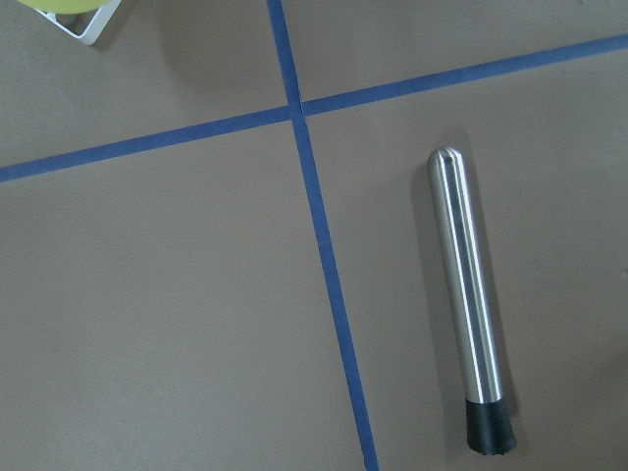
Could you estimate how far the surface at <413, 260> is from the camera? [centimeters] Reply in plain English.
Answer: From the viewpoint of this photo, the surface at <413, 260> is 32.2 centimeters away.
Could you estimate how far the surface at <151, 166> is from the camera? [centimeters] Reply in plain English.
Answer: From the viewpoint of this photo, the surface at <151, 166> is 31.7 centimeters away.
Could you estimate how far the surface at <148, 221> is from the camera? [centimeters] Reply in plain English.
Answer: From the viewpoint of this photo, the surface at <148, 221> is 32.0 centimeters away.
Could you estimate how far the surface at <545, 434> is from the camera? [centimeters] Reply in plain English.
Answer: From the viewpoint of this photo, the surface at <545, 434> is 33.2 centimeters away.
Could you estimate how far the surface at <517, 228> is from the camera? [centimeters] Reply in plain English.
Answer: From the viewpoint of this photo, the surface at <517, 228> is 32.0 centimeters away.
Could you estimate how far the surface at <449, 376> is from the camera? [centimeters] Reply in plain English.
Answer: From the viewpoint of this photo, the surface at <449, 376> is 32.9 centimeters away.
